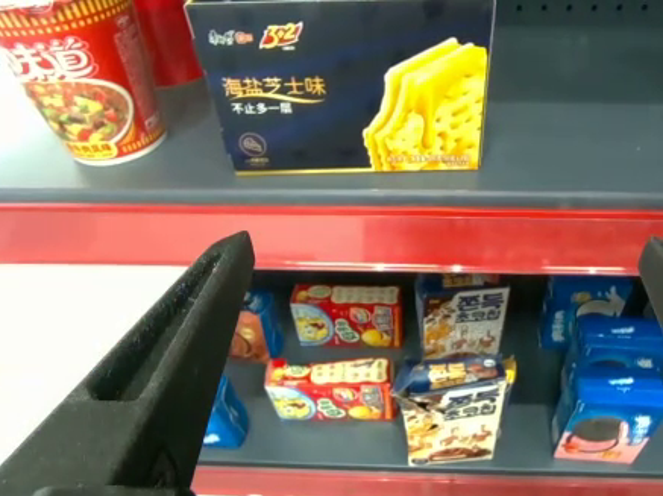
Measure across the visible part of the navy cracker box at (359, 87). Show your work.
Physical size: about 15.7 cm
Edges: (210, 87), (486, 87)
Size in the image = 486 - 210 = 276 px
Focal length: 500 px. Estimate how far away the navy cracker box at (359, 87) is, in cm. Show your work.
Distance from the camera = focal length * physical size / size in the image = 500 * 15.7 / 276 = 28.4 cm
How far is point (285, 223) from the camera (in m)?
0.31
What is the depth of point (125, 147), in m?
0.34
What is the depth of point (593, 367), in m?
0.54
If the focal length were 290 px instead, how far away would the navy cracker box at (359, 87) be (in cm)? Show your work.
Distance from the camera = focal length * physical size / size in the image = 290 * 15.7 / 276 = 16.5 cm
